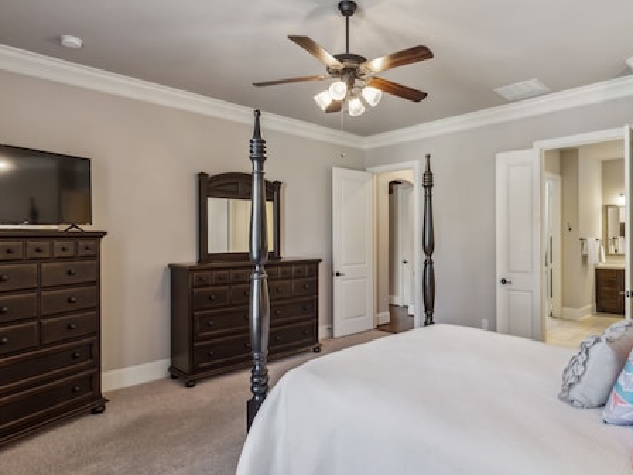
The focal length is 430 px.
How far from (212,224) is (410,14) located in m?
2.76

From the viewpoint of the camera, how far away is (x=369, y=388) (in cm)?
181

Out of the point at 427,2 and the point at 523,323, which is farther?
the point at 523,323

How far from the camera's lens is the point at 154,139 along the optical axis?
13.5 feet

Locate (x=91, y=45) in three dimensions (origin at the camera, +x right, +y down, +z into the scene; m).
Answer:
(-1.58, -1.36, 3.23)

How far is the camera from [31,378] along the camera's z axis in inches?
117

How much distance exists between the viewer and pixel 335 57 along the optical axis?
242 centimetres

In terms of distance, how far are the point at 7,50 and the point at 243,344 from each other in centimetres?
294

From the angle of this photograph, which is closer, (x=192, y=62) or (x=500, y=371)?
(x=500, y=371)

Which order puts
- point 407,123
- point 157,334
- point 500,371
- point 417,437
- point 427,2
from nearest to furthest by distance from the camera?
point 417,437 < point 500,371 < point 427,2 < point 157,334 < point 407,123

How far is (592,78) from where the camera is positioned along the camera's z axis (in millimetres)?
3478

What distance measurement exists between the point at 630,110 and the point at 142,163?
4.33 meters

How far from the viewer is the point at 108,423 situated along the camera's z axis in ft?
10.4

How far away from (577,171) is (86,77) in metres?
6.38

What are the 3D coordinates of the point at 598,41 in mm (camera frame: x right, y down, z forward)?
(1965, -1361, 2831)

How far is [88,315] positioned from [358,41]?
2.73 meters

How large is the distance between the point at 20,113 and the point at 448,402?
3.62 meters

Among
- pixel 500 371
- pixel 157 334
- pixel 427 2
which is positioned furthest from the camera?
pixel 157 334

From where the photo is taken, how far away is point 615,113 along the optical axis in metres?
3.59

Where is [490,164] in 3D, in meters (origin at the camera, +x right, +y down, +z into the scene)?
(1.90, -0.79, 4.53)

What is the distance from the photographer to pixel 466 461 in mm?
1315

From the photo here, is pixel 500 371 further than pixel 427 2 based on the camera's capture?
No

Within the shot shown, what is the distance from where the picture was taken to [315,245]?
17.6ft
